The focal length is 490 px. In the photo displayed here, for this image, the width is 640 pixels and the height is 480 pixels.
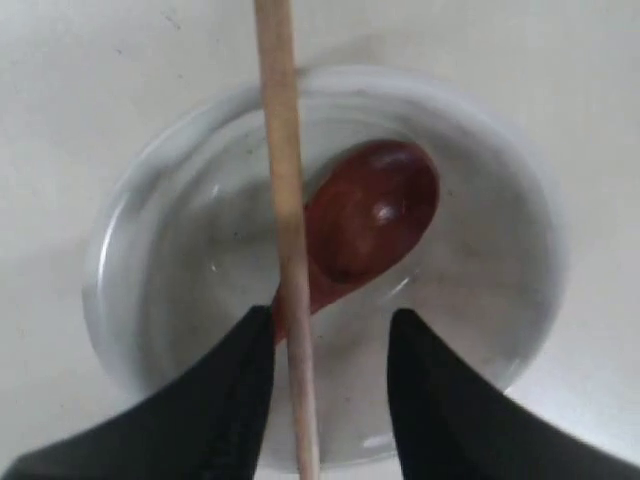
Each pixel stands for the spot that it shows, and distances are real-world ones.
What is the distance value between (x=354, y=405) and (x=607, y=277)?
121 millimetres

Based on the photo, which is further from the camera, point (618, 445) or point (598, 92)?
point (618, 445)

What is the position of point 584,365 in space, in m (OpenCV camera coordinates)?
(0.124, 0.067, 0.232)

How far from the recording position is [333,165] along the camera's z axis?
0.548ft

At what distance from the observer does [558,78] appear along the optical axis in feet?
0.547

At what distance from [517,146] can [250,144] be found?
0.080m

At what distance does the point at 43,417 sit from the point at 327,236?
15.1 cm

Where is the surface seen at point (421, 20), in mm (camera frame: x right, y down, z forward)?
(32, -62, 153)

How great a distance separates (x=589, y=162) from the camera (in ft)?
0.600

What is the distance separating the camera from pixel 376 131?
159mm

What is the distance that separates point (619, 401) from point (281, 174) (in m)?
0.230

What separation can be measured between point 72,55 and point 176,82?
0.030 metres

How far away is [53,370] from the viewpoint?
19.8 centimetres

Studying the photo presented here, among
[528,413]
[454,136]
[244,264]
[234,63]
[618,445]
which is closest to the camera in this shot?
[528,413]

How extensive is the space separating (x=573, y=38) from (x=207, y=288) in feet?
0.486

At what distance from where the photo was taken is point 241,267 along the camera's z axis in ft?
0.586

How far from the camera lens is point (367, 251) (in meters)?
0.159

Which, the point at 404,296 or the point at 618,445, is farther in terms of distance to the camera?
the point at 618,445

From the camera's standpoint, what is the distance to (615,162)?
184mm

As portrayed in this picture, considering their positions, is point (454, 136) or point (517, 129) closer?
point (454, 136)

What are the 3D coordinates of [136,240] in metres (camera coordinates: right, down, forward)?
(-0.048, 0.005, 0.131)

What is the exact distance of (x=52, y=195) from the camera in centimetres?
16.5

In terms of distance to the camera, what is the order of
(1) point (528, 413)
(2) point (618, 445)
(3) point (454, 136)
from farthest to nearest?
(2) point (618, 445), (3) point (454, 136), (1) point (528, 413)
